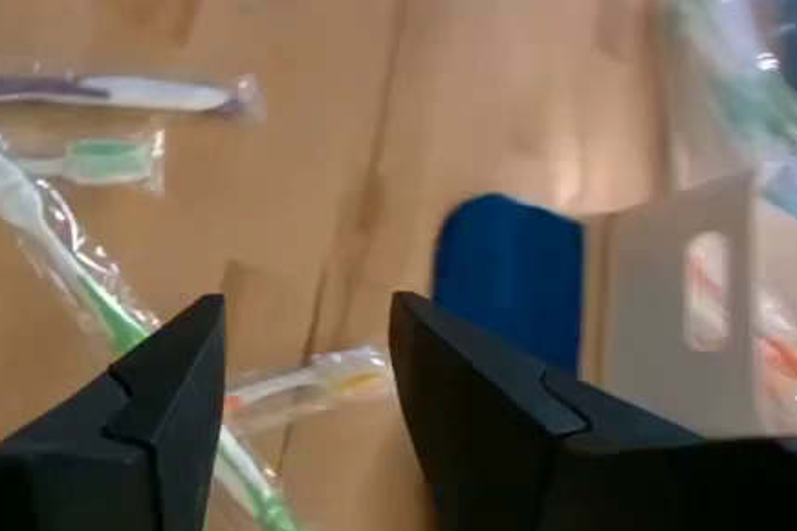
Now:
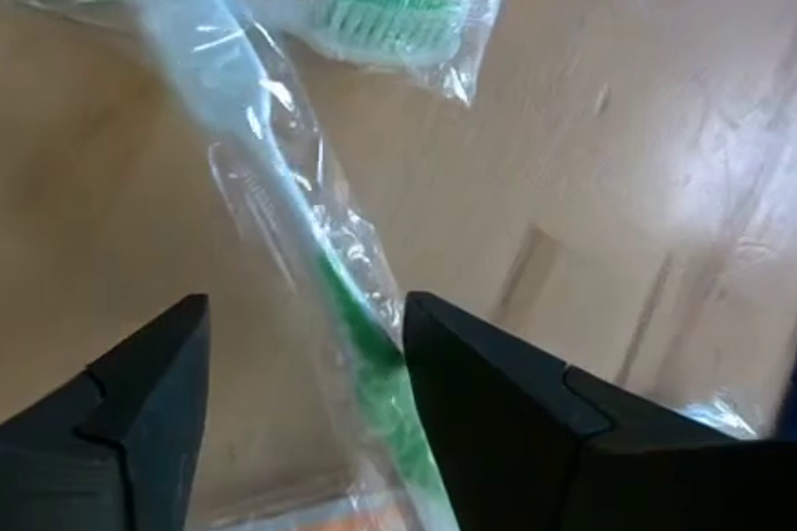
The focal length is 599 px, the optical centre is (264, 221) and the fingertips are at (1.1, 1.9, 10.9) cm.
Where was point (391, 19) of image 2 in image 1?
[107, 161]
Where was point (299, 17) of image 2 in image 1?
[58, 168]
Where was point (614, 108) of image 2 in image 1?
[263, 185]
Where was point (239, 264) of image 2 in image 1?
[45, 301]
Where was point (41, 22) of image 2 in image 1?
out of view
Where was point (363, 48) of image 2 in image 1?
[97, 177]
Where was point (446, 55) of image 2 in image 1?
[144, 174]
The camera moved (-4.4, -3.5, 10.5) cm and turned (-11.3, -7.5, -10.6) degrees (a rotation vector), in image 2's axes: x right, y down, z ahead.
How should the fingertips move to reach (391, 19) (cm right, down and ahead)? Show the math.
In image 1: (107, 161)
Lens distortion: small
Without the rotation = (107, 161) rotated by (11.3, 7.5, 10.6) degrees = (208, 19)
Shift in x = 208 - 391 = -183 px
Pixels from centre = 208 - 264 = -56 px
Depth = (focal length × move right - pixels from centre × move ahead) / shift = (599 × (-4.4) - (-56) × 10.5) / (-183) = (-2635.6 - (-588)) / (-183) = -2047.6 / (-183) = 11.2 cm
Right of the camera = (x - centre x) × depth / focal length = (391 - 264) × 11.2 / 599 = 2.4 cm
Down from the camera = (y - centre y) × depth / focal length = (19 - 221) × 11.2 / 599 = -3.8 cm
From the fingertips = (right, down, depth) - fingertips = (2.4, -3.8, 11.2) - (1.1, 1.9, 10.9) = (1.3, -5.7, 0.3) cm
Between the fingers? no
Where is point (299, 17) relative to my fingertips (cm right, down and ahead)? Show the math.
In image 1: (58, 168)
Lens distortion: small
Without the rotation = (58, 168) rotated by (11.3, 7.5, 10.6) degrees = (159, 19)
Shift in x = 159 - 299 = -140 px
Pixels from centre = 159 - 264 = -105 px
Depth = (focal length × move right - pixels from centre × move ahead) / shift = (599 × (-4.4) - (-105) × 10.5) / (-140) = (-2635.6 - (-1102.5)) / (-140) = -1533.1 / (-140) = 11.0 cm
Right of the camera = (x - centre x) × depth / focal length = (299 - 264) × 11.0 / 599 = 0.6 cm
Down from the camera = (y - centre y) × depth / focal length = (17 - 221) × 11.0 / 599 = -3.7 cm
From the fingertips = (right, down, depth) - fingertips = (0.6, -3.7, 11.0) - (1.1, 1.9, 10.9) = (-0.5, -5.6, 0.1) cm
Between the fingers? no
